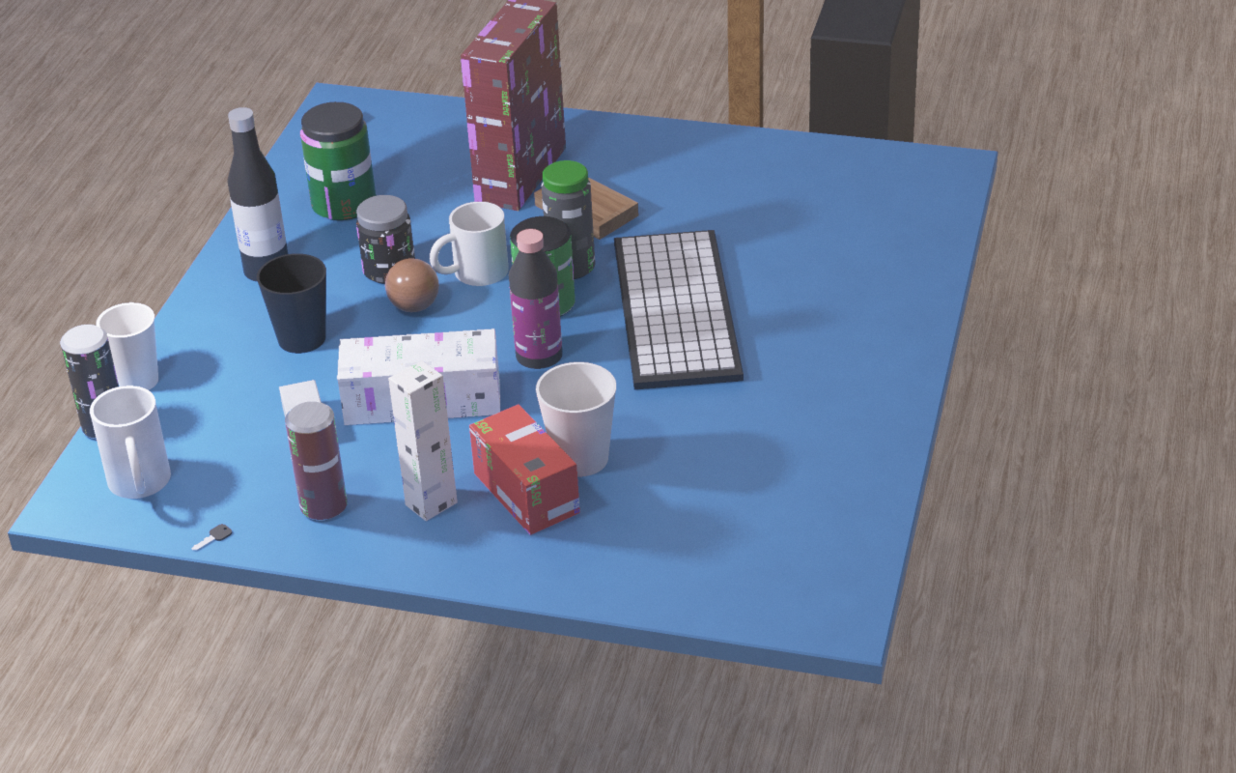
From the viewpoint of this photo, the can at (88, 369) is 2.53 m away.
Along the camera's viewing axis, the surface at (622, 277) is 2.79 m out.
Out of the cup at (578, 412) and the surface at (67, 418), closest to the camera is the cup at (578, 412).
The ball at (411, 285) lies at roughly 2.73 m from the camera.
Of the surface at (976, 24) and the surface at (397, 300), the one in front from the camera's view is the surface at (397, 300).
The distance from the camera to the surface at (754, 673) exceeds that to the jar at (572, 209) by 0.56 m.
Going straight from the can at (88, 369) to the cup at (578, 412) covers 0.57 m.
